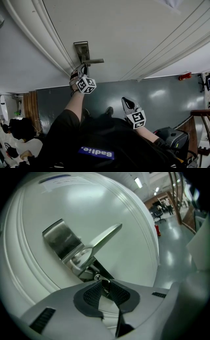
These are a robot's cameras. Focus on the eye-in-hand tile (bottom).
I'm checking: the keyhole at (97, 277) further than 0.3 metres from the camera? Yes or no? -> No
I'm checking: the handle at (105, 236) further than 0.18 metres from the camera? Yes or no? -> No
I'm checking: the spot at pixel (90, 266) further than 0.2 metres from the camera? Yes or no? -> No
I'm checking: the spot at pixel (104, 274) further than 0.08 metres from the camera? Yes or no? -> Yes
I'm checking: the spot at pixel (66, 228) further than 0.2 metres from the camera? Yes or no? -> No
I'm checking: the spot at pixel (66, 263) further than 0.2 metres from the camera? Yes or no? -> No
